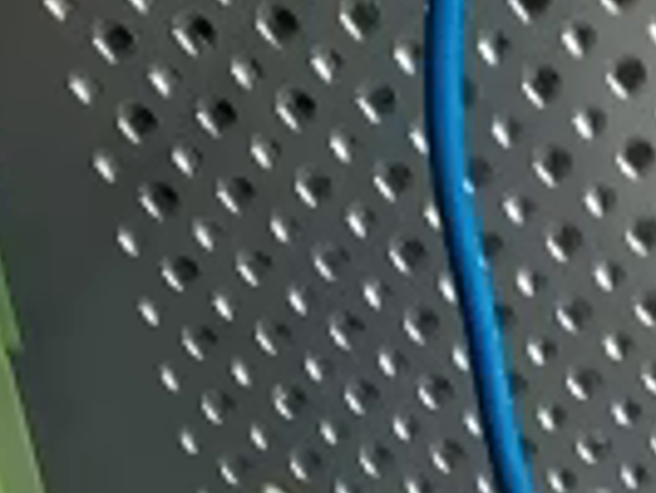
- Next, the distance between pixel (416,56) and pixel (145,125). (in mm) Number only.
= 71
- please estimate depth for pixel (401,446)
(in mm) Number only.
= 404
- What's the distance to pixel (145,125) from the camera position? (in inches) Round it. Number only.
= 15
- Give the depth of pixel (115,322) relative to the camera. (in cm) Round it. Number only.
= 41
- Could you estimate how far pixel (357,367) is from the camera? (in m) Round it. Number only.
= 0.40
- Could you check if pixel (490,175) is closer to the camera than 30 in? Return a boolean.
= True
